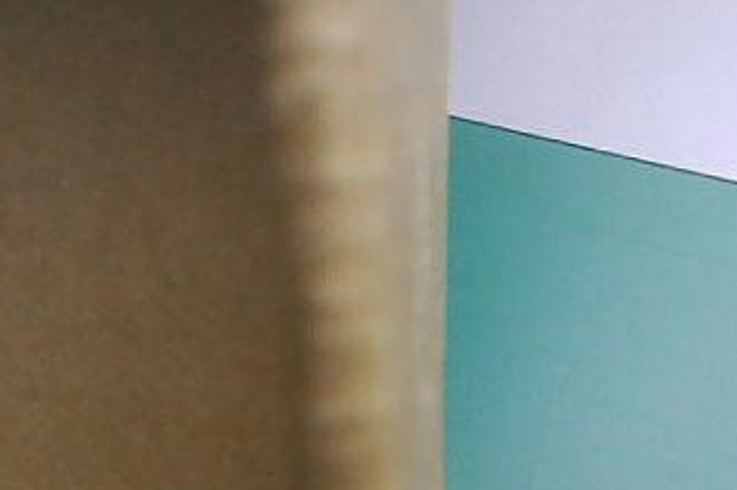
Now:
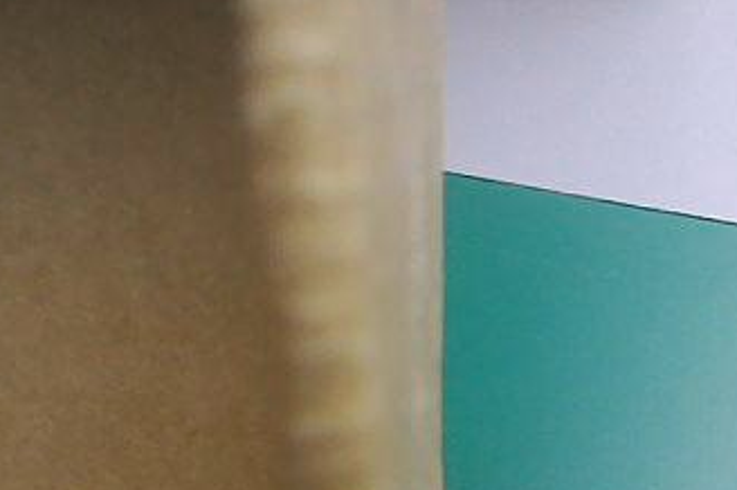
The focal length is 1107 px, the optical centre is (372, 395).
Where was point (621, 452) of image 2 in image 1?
[459, 375]
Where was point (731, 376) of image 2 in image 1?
[568, 301]
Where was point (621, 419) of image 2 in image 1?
[460, 341]
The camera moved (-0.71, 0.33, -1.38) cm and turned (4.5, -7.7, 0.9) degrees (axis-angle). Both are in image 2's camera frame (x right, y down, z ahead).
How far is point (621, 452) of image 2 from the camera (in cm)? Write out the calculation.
Same point in image 1: (459, 375)
Lens distortion: small
With the camera's turn undone = (459, 375) rotated by (-4.5, 7.7, -0.9) degrees = (612, 460)
Shift in x = 612 - 621 = -9 px, too small to triangulate
Depth by eye: about 55.2 cm
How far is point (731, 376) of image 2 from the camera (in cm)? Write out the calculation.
Same point in image 1: (568, 301)
Lens distortion: small
With the camera's turn undone = (568, 301) rotated by (-4.5, 7.7, -0.9) degrees = (724, 382)
Shift in x = 724 - 731 = -7 px, too small to triangulate
Depth by eye: about 56.3 cm
